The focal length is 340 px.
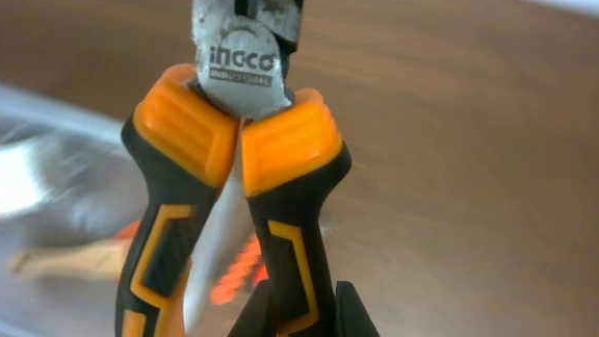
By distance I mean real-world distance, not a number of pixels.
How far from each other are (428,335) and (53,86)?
0.505 meters

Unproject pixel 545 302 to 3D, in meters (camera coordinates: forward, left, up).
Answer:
(0.334, -0.249, -0.135)

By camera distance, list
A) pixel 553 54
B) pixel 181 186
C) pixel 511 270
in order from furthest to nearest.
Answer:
1. pixel 553 54
2. pixel 511 270
3. pixel 181 186

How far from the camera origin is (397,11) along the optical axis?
38.6cm

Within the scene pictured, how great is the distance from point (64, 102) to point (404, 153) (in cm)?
39.5

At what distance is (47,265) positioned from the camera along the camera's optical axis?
0.368 meters

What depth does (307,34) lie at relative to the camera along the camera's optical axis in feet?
1.277

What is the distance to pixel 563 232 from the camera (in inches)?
13.47

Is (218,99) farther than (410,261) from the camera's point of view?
No

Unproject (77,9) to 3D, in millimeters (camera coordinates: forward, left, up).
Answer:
(413, 271, 194)

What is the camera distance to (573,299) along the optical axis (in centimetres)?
33.3

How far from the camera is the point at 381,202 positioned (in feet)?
1.175

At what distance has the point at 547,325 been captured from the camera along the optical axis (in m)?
0.331

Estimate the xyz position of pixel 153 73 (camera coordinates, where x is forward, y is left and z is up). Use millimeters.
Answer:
(395, 170, 111)

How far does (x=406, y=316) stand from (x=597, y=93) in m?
0.316

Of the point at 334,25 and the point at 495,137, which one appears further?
the point at 334,25

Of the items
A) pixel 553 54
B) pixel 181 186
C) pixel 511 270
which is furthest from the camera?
pixel 553 54

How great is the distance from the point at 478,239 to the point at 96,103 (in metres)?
0.452

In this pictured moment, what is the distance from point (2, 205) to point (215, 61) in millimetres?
437

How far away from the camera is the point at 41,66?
1.331ft

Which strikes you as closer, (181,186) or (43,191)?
(181,186)

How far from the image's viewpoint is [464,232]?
348mm

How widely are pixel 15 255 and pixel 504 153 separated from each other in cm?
55.0
